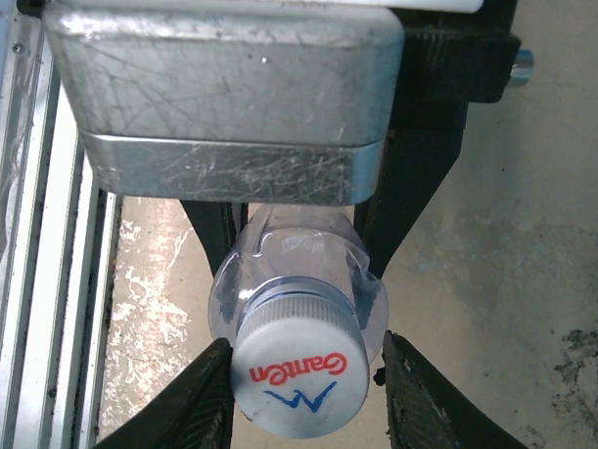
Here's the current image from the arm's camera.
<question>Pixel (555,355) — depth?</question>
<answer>30.9 centimetres</answer>
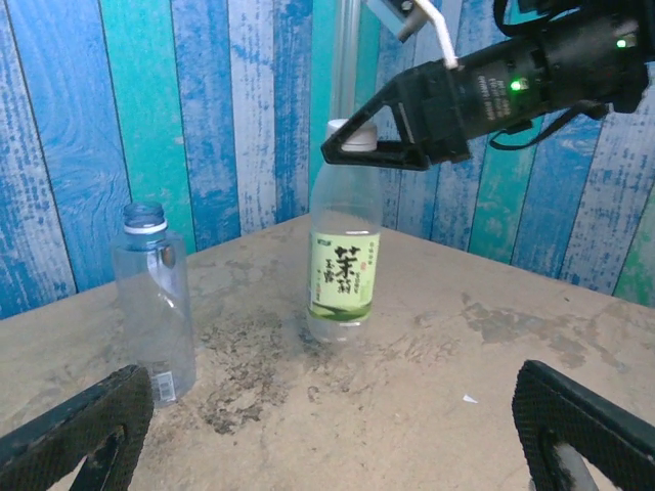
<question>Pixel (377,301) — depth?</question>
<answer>54.5 centimetres</answer>
